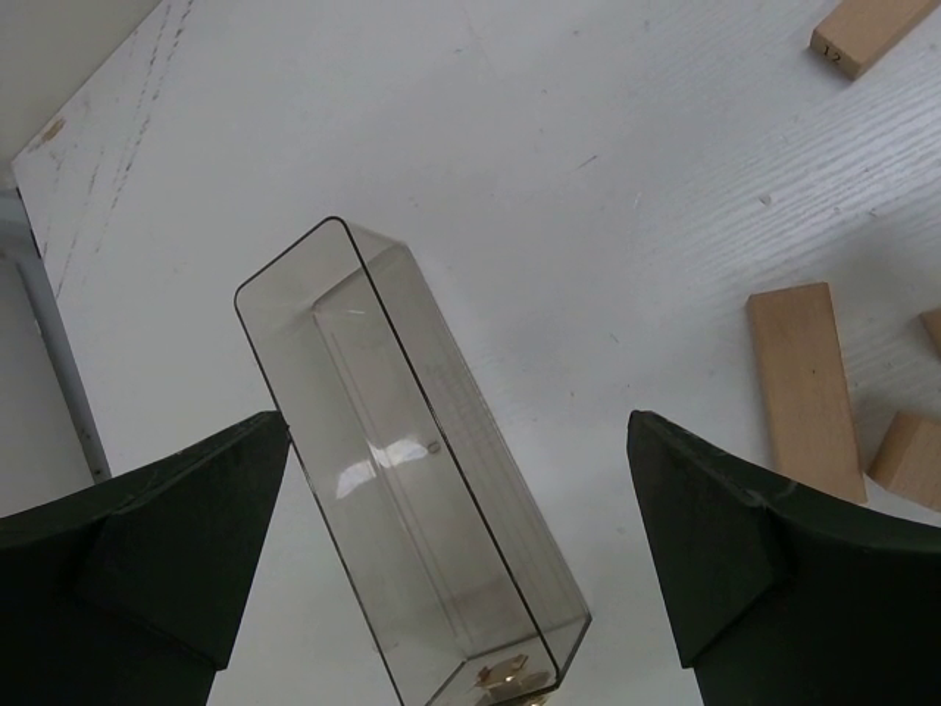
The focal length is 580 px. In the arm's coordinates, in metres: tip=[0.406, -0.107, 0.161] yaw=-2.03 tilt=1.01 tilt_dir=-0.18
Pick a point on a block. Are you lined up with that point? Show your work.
Block: pixel (796, 339)
Going straight down, the gripper lands at: (584, 410)
Offset right in the image ~ 0.092 m
Offset up in the image ~ 0.031 m
Image right, in the arm's axes = (cos(yaw), sin(yaw)) = (cos(-2.03), sin(-2.03)) = (-0.443, -0.896)
Image up, in the arm's axes = (-sin(yaw), cos(yaw)) = (0.896, -0.443)
Move = offset right * image right + offset up * image up = 0.092 * (-0.443, -0.896) + 0.031 * (0.896, -0.443) = (-0.013, -0.096) m
New position = tip + move = (0.406, -0.107) + (-0.013, -0.096) = (0.393, -0.203) m
Length of the move = sqrt((-0.013)**2 + (-0.096)**2) = 0.097 m
Lined up (within 0.02 m)? 0.097 >= 0.02, so no
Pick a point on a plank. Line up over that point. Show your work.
Plank: pixel (906, 466)
Going straight down, the gripper lands at: (584, 410)
Offset right in the image ~ 0.124 m
Offset up in the image ~ -0.019 m
Image right, in the arm's axes = (cos(yaw), sin(yaw)) = (cos(-2.03), sin(-2.03)) = (-0.443, -0.896)
Image up, in the arm's axes = (-sin(yaw), cos(yaw)) = (0.896, -0.443)
Move = offset right * image right + offset up * image up = 0.124 * (-0.443, -0.896) + (-0.019) * (0.896, -0.443) = (-0.072, -0.103) m
New position = tip + move = (0.406, -0.107) + (-0.072, -0.103) = (0.334, -0.210) m
Length of the move = sqrt((-0.072)**2 + (-0.103)**2) = 0.126 m
Lined up to begin with (within 0.02 m)? 0.126 >= 0.02, so no
